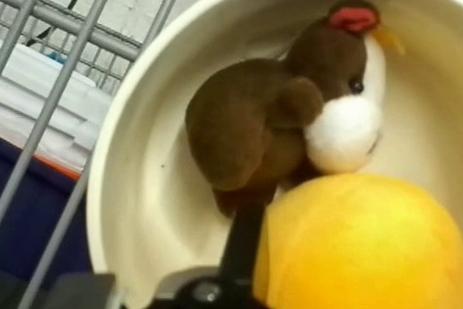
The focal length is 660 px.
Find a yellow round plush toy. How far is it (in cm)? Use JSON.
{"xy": [362, 258], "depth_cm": 16.3}
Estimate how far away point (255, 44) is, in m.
0.191
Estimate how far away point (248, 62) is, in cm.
18.8
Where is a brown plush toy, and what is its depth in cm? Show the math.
Location: (282, 117)
Opposite edges: (200, 169), (384, 65)
Size in the image = sqrt((384 - 200)**2 + (169 - 65)**2) = 211 px
Physical size ~ 6.1 cm
Distance = focal length * physical size / size in the image = 660 * 6.1 / 211 = 19.1 cm
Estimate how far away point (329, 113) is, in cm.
18.2
